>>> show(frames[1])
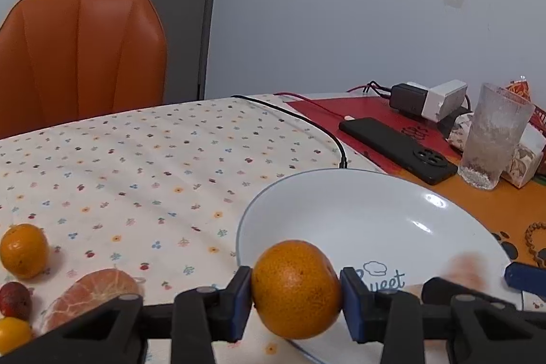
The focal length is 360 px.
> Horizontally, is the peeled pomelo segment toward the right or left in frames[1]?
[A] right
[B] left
[B] left
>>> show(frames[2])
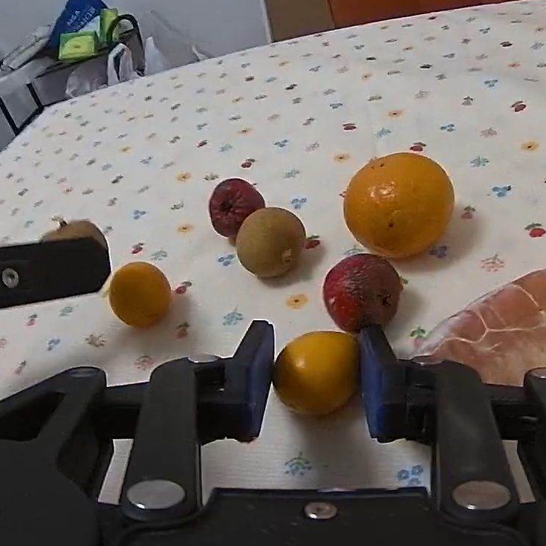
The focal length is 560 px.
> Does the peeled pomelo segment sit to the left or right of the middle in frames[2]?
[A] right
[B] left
[A] right
